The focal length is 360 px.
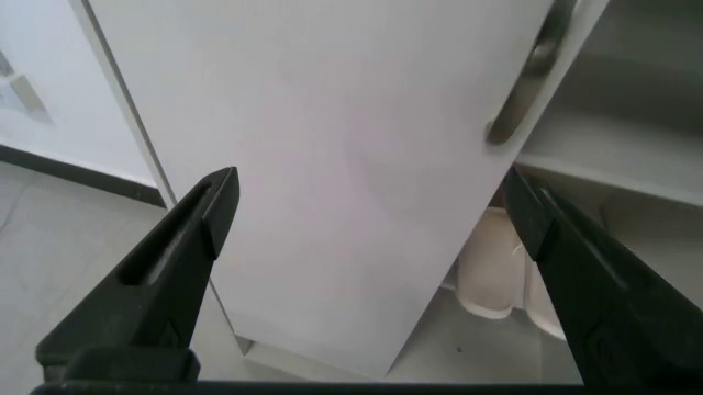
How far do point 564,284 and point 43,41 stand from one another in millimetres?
687

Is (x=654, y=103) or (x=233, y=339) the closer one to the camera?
(x=654, y=103)

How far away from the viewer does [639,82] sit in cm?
35.8

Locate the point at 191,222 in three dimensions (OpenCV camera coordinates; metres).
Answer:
(-0.041, 0.006, 0.093)

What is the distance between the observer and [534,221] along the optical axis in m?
0.105

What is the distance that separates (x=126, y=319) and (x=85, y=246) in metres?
0.965

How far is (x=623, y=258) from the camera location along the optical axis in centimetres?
8.1

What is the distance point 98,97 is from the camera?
55.1 cm

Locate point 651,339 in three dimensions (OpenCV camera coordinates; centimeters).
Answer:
(5.5, 2.6, 6.4)

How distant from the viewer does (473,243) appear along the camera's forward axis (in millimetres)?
468

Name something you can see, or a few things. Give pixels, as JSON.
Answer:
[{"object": "closed door", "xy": [328, 165]}, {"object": "beige slippers", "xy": [505, 273]}, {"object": "handle", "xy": [537, 66]}]

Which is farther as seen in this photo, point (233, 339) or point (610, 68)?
point (233, 339)

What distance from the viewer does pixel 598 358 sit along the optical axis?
0.079 meters

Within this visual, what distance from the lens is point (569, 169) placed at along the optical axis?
0.312 metres

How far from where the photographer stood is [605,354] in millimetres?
77

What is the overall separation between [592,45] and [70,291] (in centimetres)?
101.0

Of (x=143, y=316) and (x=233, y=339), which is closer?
(x=143, y=316)
